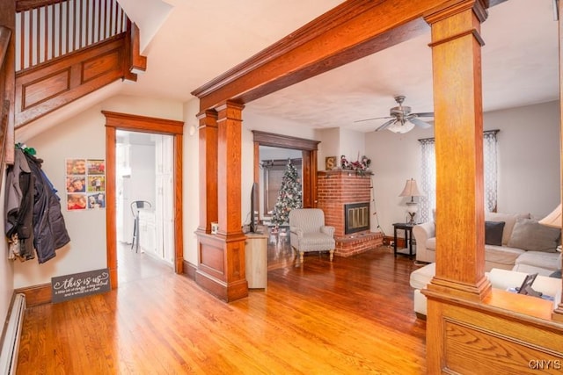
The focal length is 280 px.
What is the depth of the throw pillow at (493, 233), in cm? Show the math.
Edges: (494, 221), (494, 245)
Physical size ~ 35.9 cm
Size in the image = 245 - 221 = 24 px
Distance = focal length * physical size / size in the image = 280 * 35.9 / 24 = 418.8 cm
